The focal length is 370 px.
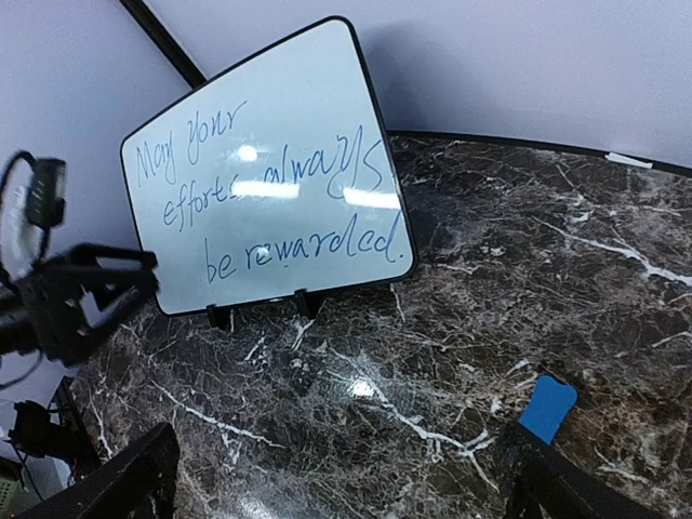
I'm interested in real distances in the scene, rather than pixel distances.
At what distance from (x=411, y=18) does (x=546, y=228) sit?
1.001 feet

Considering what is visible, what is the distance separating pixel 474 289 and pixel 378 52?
1.157 feet

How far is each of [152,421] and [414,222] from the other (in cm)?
46.2

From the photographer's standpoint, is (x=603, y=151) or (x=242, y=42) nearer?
(x=603, y=151)

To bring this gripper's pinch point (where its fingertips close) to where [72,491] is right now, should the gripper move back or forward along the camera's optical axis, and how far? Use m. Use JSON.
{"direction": "back", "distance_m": 0.038}

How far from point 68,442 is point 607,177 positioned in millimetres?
902

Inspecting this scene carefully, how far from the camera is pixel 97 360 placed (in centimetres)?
61.7

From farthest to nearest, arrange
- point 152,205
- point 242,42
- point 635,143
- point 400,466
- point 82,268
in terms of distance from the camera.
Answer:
point 242,42
point 152,205
point 635,143
point 400,466
point 82,268

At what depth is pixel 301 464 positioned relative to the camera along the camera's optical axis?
340 millimetres

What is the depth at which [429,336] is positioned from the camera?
1.178 ft

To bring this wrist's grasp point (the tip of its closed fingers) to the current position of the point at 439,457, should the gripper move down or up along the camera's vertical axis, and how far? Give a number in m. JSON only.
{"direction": "down", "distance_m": 0.123}

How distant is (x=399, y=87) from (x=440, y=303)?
13.18 inches

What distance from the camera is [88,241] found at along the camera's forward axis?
664 millimetres

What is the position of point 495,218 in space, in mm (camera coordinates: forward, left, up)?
(397, -183, 48)

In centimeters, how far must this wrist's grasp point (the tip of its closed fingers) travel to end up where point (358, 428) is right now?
27.0

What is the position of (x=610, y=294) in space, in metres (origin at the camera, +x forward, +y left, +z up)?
(0.288, -0.264, -0.033)

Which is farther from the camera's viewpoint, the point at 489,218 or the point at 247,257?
the point at 247,257

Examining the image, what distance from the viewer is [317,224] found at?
0.402 meters

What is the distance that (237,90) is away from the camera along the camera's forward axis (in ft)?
1.338

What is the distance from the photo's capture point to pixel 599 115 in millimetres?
352

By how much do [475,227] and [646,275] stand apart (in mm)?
201

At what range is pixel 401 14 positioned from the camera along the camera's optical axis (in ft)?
1.300

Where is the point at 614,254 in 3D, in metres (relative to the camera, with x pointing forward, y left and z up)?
(0.304, -0.283, 0.006)

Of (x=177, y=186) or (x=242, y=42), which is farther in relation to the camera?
(x=242, y=42)

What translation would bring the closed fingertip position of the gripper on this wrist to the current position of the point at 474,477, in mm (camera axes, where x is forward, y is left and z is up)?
(170, -117, -133)

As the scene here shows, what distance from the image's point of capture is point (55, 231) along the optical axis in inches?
24.05

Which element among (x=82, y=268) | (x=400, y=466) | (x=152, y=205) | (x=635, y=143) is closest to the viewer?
(x=82, y=268)
